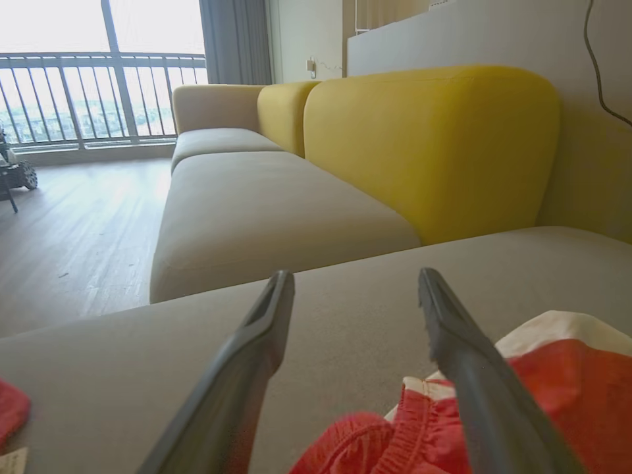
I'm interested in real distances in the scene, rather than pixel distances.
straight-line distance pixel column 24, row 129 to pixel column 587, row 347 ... 174 inches.
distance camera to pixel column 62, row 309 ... 43 inches.
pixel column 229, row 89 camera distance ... 105 inches.
